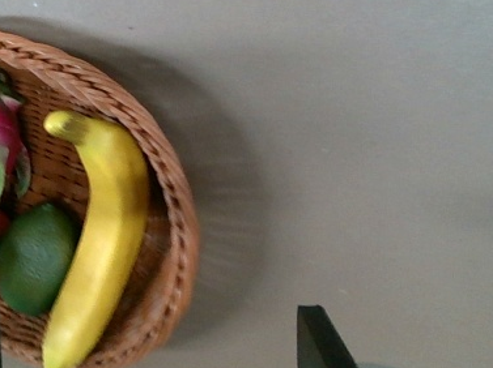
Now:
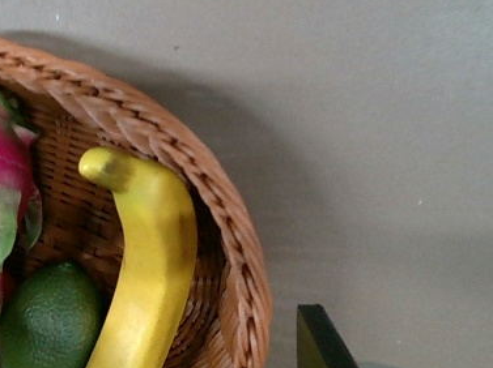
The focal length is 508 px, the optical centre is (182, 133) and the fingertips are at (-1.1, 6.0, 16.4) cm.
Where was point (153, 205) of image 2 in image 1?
[107, 155]
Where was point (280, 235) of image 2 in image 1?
[218, 179]
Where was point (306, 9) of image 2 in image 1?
out of view
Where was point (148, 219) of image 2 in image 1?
[103, 166]
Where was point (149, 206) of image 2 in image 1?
[104, 156]
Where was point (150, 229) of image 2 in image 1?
[106, 173]
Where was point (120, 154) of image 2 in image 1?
[78, 115]
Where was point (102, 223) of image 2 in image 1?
[78, 173]
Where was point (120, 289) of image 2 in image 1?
[88, 221]
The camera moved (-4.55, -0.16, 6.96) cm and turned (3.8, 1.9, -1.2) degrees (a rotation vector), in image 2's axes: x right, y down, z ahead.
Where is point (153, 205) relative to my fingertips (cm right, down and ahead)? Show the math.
Match in image 1: (107, 155)
Lens distortion: small
Corrected for the turn = (107, 155) rotated by (-3.8, -1.9, 1.2) degrees = (88, 187)
Parallax in x = 88 - 153 = -65 px
Pixels from centre = 88 - 182 = -94 px
Depth = (focal length * move right - pixels from centre * move ahead) / parallax = (508 * (-4.55) - (-94) * 6.96) / (-65) = (-2311.4 - (-654.24)) / (-65) = -1657.16 / (-65) = 25.5 cm
Right of the camera = (x - centre x) * depth / focal length = (153 - 182) * 25.5 / 508 = -1.5 cm
Down from the camera = (y - centre y) * depth / focal length = (205 - 133) * 25.5 / 508 = 3.6 cm
Offset = (right, down, depth) - fingertips = (-1.5, 3.6, 25.5) - (-1.1, 6.0, 16.4) = (-0.4, -2.4, 9.1) cm
Between the fingers? no
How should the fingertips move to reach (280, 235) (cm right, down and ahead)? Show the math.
Match in image 1: (218, 179)
Lens distortion: small
Corrected for the turn = (218, 179) rotated by (-3.8, -1.9, 1.2) degrees = (200, 214)
Parallax in x = 200 - 280 = -80 px
Pixels from centre = 200 - 182 = 18 px
Depth = (focal length * move right - pixels from centre * move ahead) / parallax = (508 * (-4.55) - 18 * 6.96) / (-80) = (-2311.4 - 125.28) / (-80) = -2436.68 / (-80) = 30.5 cm
Right of the camera = (x - centre x) * depth / focal length = (280 - 182) * 30.5 / 508 = 5.9 cm
Down from the camera = (y - centre y) * depth / focal length = (235 - 133) * 30.5 / 508 = 6.1 cm
Offset = (right, down, depth) - fingertips = (5.9, 6.1, 30.5) - (-1.1, 6.0, 16.4) = (7.0, 0.1, 14.1) cm
Between the fingers? no
